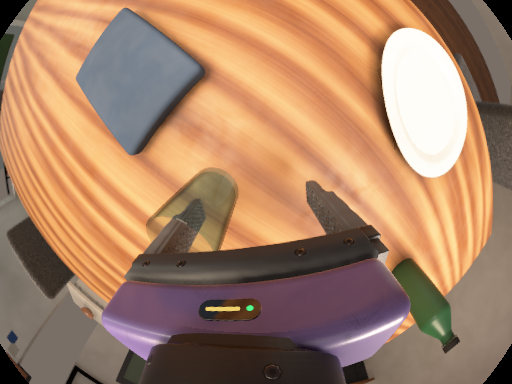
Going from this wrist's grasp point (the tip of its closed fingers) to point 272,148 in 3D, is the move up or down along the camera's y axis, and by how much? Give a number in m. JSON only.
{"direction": "up", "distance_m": 0.059}

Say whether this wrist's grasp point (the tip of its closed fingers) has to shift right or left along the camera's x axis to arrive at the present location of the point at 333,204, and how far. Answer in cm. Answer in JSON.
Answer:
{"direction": "right", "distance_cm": 5.7}

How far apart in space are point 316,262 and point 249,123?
172 millimetres

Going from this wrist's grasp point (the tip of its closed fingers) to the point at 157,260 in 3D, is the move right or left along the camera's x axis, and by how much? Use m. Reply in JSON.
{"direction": "left", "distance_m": 0.045}

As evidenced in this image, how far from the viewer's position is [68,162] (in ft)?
0.695

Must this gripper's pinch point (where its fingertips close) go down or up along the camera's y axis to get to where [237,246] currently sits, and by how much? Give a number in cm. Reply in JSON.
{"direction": "down", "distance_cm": 7.0}

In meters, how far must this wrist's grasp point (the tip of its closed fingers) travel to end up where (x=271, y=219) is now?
0.060

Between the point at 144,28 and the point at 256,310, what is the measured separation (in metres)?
0.281

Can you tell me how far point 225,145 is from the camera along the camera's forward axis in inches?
7.97

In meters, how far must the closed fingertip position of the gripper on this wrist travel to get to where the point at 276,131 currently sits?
0.082

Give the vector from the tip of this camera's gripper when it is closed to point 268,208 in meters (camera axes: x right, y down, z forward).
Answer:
(0.018, 0.012, 0.043)

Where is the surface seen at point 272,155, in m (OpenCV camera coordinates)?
(0.019, -0.042, 0.205)

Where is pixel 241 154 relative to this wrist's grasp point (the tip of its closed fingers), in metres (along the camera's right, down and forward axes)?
(-0.014, -0.053, 0.020)

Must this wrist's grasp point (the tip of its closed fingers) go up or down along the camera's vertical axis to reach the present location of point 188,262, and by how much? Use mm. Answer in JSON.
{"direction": "down", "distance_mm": 22}

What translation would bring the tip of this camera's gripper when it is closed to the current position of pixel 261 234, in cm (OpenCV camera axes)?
(1.0, 5.0, 5.8)

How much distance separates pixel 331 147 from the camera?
7.82 inches

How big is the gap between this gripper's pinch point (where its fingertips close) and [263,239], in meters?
0.085

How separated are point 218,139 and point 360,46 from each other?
0.735 feet

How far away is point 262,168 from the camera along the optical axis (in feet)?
0.692

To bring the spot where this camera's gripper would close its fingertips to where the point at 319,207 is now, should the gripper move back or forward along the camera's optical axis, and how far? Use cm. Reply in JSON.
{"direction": "back", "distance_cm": 4.8}
